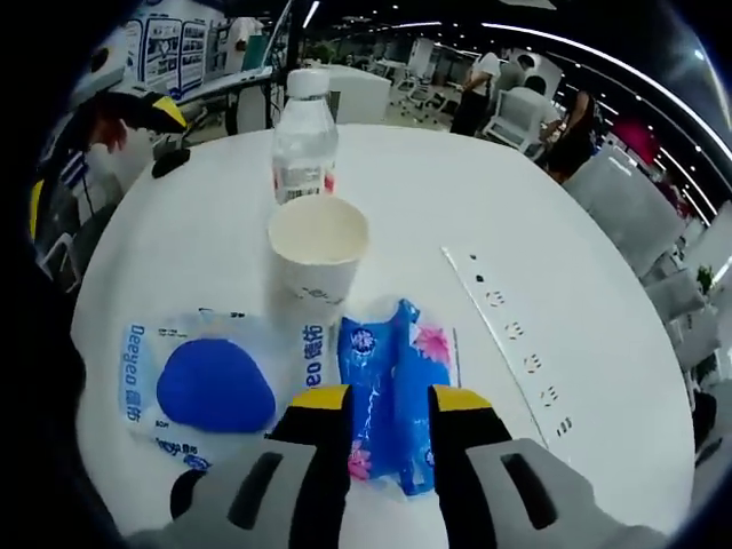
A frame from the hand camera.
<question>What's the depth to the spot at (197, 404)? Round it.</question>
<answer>5in.</answer>
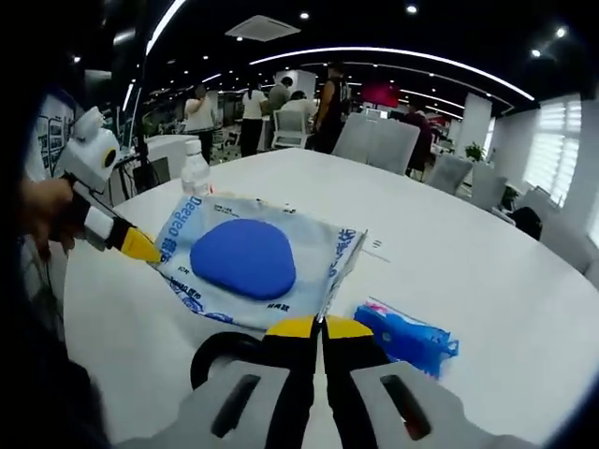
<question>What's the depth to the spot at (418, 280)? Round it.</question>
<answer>12in.</answer>
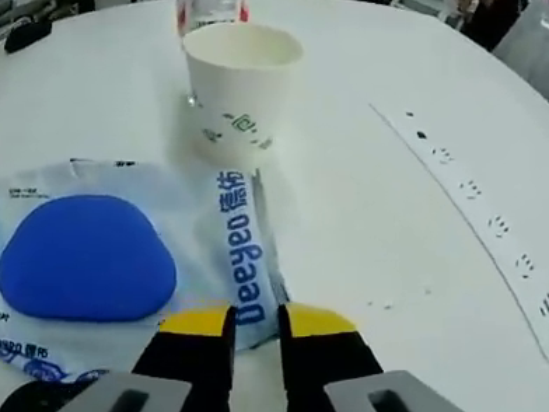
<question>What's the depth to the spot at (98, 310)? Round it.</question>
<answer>5in.</answer>
